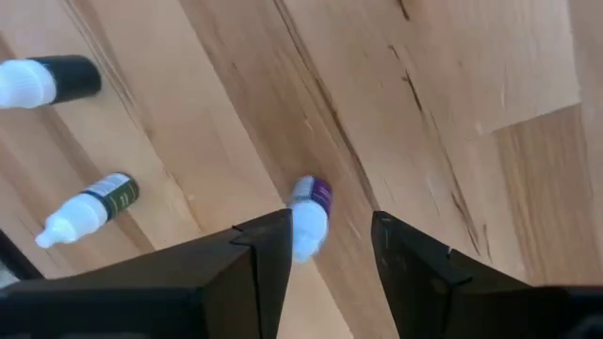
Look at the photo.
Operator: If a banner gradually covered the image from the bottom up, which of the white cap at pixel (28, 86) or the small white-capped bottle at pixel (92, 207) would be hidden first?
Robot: The small white-capped bottle.
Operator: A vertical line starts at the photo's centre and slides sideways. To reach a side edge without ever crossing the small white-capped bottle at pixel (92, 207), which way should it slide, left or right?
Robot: Right.
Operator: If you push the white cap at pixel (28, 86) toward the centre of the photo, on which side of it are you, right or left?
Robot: Left.
